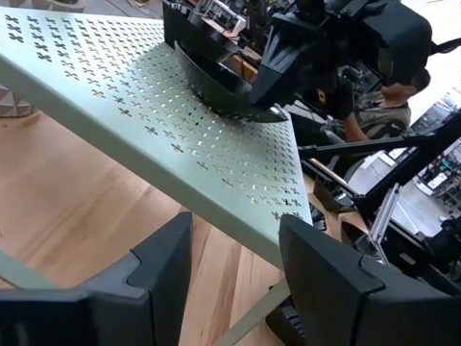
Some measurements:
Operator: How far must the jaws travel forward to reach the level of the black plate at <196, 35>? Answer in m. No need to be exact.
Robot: 0.20m.
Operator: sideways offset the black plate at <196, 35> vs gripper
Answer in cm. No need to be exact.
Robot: 3cm to the left.
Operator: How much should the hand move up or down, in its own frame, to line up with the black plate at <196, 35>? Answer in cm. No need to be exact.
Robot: 8cm up.
